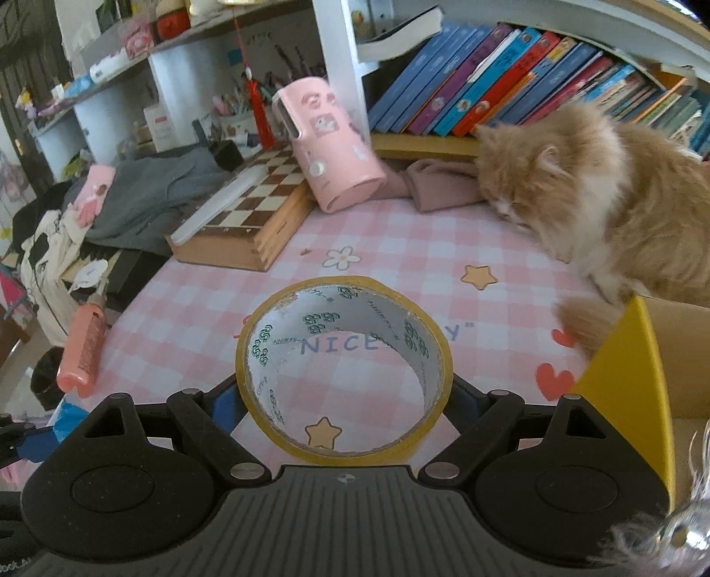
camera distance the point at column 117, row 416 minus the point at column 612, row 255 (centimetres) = -16.7
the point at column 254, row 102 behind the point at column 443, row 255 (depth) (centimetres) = 10.2
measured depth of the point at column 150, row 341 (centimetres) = 30.1
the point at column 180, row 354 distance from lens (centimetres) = 28.2
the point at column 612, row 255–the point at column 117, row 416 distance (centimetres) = 36.4
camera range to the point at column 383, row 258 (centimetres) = 33.3
